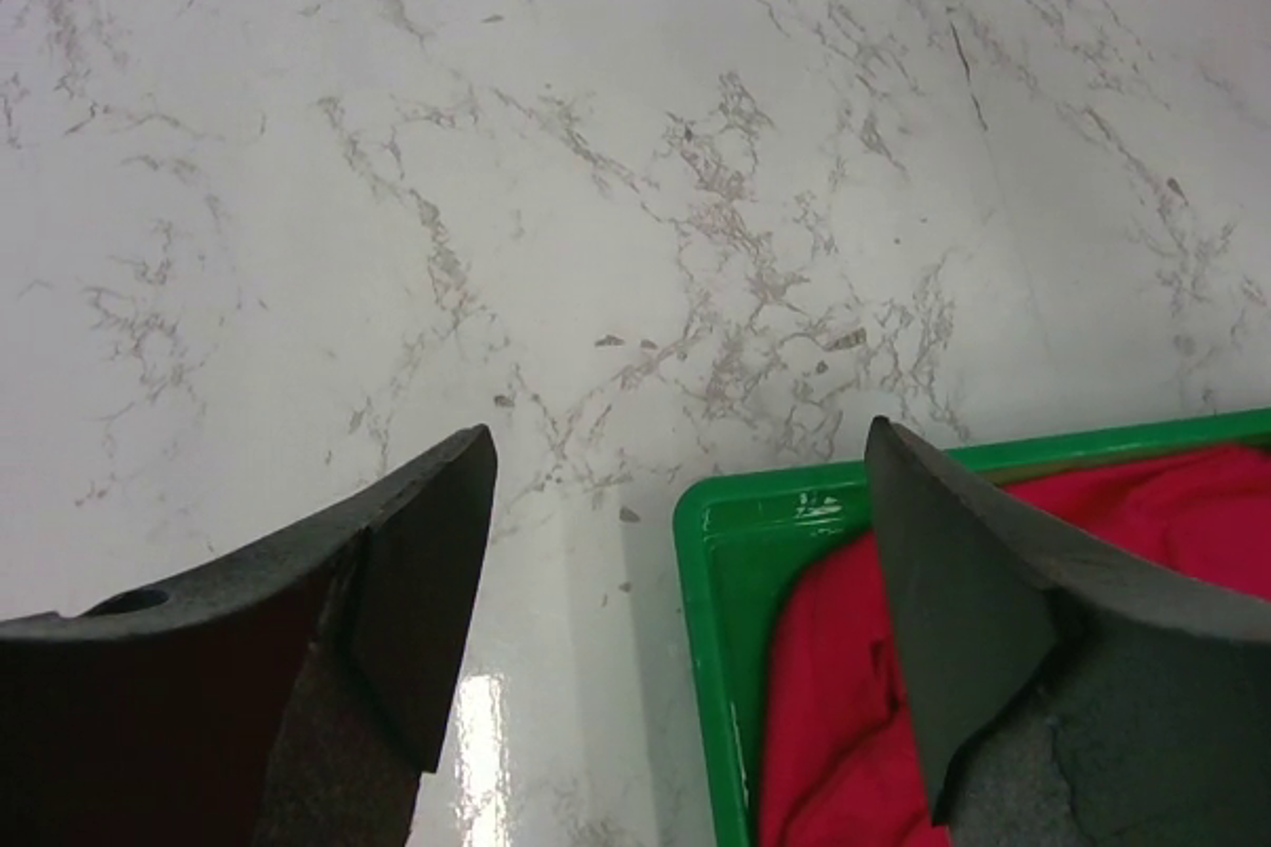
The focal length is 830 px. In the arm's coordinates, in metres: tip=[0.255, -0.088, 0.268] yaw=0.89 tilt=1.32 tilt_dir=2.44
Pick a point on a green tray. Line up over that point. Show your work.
Green tray: pixel (747, 529)
Going straight down, the gripper lands at: (641, 620)
Gap right in the picture ≈ 0.048 m
Gap up in the picture ≈ 0.040 m
Picture right, in the arm's axes = (cos(yaw), sin(yaw)) = (cos(0.89), sin(0.89)) = (0.629, 0.777)
Picture up, in the arm's axes = (-sin(yaw), cos(yaw)) = (-0.777, 0.629)
Move = gap right × picture right + gap up × picture up = 0.048 × (0.629, 0.777) + 0.040 × (-0.777, 0.629) = (-0.001, 0.062) m
New position = tip + move = (0.255, -0.088) + (-0.001, 0.062) = (0.254, -0.026) m
Distance to move = √((-0.001)² + 0.062²) = 0.062 m
Lined up before the move (within 0.02 m)? 0.062 ≥ 0.02, so no
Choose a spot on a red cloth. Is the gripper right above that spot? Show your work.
Red cloth: pixel (1253, 521)
Going straight down, the gripper lands at: (641, 620)
Gap right in the picture ≈ 0.282 m
Gap up in the picture ≈ 0.041 m
Picture right, in the arm's axes = (cos(yaw), sin(yaw)) = (cos(0.89), sin(0.89)) = (0.629, 0.777)
Picture up, in the arm's axes = (-sin(yaw), cos(yaw)) = (-0.777, 0.629)
Move = gap right × picture right + gap up × picture up = 0.282 × (0.629, 0.777) + 0.041 × (-0.777, 0.629) = (0.146, 0.245) m
New position = tip + move = (0.255, -0.088) + (0.146, 0.245) = (0.401, 0.157) m
Distance to move = √(0.146² + 0.245²) = 0.285 m
Lined up (within 0.02 m)? 0.285 ≥ 0.02, so no
